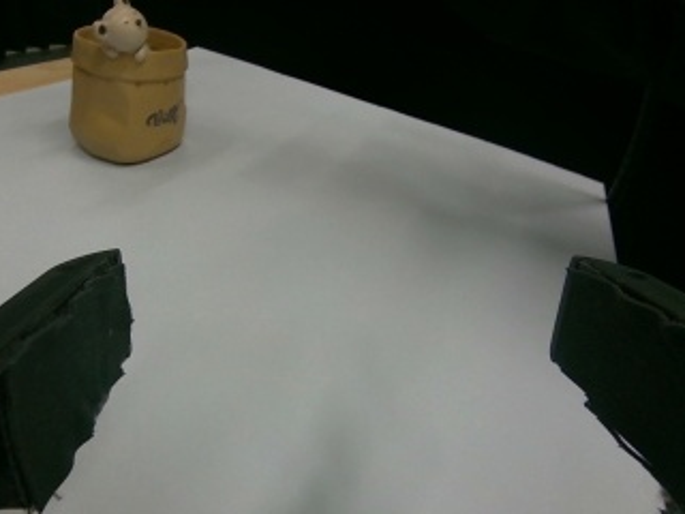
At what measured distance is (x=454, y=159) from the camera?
0.473 metres

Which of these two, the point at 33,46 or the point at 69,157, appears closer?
the point at 69,157

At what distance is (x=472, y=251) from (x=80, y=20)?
269.0 centimetres

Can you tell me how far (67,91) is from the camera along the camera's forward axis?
0.397m

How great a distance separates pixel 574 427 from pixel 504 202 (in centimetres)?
22.7

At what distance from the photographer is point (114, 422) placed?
173mm

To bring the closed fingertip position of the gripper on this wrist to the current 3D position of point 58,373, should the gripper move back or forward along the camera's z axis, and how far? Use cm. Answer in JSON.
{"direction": "back", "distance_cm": 4.8}

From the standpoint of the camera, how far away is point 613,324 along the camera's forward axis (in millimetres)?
83

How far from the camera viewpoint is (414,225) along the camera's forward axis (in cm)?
35.0

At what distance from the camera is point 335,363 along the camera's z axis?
226 millimetres

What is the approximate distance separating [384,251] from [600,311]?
22.8cm

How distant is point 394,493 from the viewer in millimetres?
181

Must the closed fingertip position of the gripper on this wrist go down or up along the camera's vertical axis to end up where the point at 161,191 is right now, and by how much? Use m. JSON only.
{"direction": "up", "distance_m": 0.052}

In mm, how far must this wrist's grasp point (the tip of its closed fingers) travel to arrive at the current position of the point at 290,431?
102

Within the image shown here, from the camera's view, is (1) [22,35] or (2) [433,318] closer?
(2) [433,318]

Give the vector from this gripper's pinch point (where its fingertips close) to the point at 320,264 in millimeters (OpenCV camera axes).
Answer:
(-13, -3, 171)

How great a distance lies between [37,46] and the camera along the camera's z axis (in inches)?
82.95

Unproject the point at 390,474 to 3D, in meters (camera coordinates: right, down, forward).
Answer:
(0.019, 0.087, 0.187)

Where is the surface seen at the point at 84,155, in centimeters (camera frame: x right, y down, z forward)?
(-18.7, -7.4, 32.1)

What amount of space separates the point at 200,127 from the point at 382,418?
30.3 cm

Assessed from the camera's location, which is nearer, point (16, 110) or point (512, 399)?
point (512, 399)

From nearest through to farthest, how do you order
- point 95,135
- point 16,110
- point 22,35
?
1. point 95,135
2. point 16,110
3. point 22,35

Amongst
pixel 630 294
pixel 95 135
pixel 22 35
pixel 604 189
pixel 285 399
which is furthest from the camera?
pixel 22 35

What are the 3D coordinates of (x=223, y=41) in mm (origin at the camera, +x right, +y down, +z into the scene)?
(-171, -309, 653)

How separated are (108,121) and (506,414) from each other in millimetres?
298

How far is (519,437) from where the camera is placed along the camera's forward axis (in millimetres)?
218

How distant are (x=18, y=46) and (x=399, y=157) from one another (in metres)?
2.399
